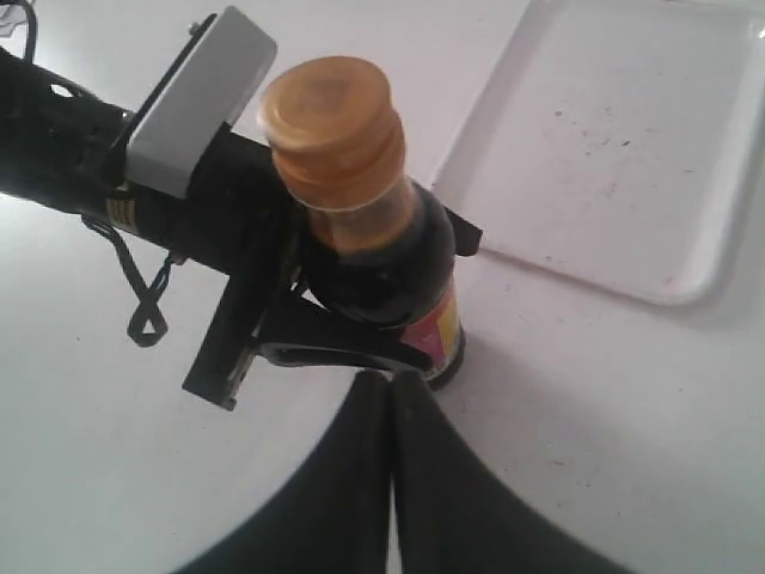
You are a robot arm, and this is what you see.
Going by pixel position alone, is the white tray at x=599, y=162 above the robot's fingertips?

Yes.

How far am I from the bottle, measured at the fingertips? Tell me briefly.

About 10 cm straight-line.

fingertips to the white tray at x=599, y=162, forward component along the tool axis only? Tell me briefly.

Around 33 cm to go.

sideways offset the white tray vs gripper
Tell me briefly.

It's 17 cm right.

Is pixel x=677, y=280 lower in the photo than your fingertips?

No.

